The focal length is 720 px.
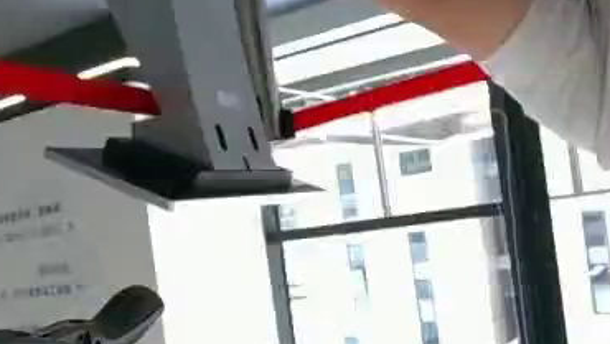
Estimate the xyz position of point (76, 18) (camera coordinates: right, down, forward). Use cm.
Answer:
(-105.5, -70.4, 326.2)

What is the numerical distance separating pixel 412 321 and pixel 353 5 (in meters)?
1.66

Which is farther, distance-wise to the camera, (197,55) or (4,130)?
(4,130)

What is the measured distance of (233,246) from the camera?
147.68 inches

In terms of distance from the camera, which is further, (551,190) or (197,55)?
(551,190)

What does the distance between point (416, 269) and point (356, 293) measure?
371 mm

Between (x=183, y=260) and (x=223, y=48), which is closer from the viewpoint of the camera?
(x=223, y=48)

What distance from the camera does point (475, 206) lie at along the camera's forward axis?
3655mm

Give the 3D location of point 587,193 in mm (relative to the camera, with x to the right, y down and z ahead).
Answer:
(1252, 105, 3334)

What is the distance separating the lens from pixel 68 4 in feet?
10.07

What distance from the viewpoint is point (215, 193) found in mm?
1191

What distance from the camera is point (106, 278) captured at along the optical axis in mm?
3248

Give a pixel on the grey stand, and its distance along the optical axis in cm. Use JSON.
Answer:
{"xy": [180, 20], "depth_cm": 126.9}

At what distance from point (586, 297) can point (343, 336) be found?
1292mm

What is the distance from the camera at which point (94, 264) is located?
3286mm

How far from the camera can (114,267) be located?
10.613ft

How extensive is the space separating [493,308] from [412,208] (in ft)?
2.14

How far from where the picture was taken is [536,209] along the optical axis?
11.057 ft
